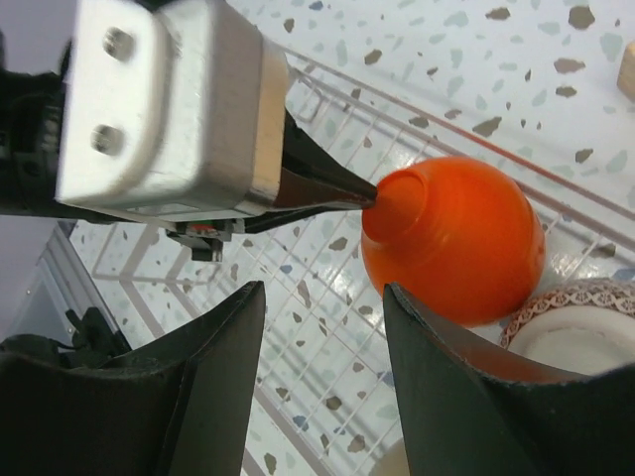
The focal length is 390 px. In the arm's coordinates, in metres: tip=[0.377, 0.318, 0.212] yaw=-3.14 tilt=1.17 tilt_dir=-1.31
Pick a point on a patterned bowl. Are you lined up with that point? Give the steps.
Patterned bowl: at (576, 327)
Spot straight below the gripper: (450, 311)
Error right in the picture ≈ 0.084 m
Error up in the picture ≈ -0.014 m
Picture right, in the arm's axes = (cos(yaw), sin(yaw)) = (cos(-3.14), sin(-3.14)) = (-1.000, -0.002)
Picture up, in the arm's axes = (-sin(yaw), cos(yaw)) = (0.002, -1.000)
Move = error right × picture right + error up × picture up = 0.084 × (-1.000, -0.002) + (-0.014) × (0.002, -1.000) = (-0.084, 0.014) m
New position = tip + move = (0.377, 0.318) + (-0.084, 0.014) = (0.293, 0.332) m
Distance to move = √((-0.084)² + 0.014²) = 0.085 m
Lined up (within 0.02 m)? 0.085 ≥ 0.02, so no
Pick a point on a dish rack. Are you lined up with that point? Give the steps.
Dish rack: at (324, 387)
Spot straight below the gripper: (450, 311)
Error right in the picture ≈ -0.119 m
Error up in the picture ≈ -0.067 m
Picture right, in the arm's axes = (cos(yaw), sin(yaw)) = (cos(-3.14), sin(-3.14)) = (-1.000, -0.002)
Picture up, in the arm's axes = (-sin(yaw), cos(yaw)) = (0.002, -1.000)
Move = error right × picture right + error up × picture up = -0.119 × (-1.000, -0.002) + (-0.067) × (0.002, -1.000) = (0.119, 0.067) m
New position = tip + move = (0.377, 0.318) + (0.119, 0.067) = (0.496, 0.385) m
Distance to move = √(0.119² + 0.067²) = 0.137 m
Lined up (within 0.02 m)? 0.137 ≥ 0.02, so no
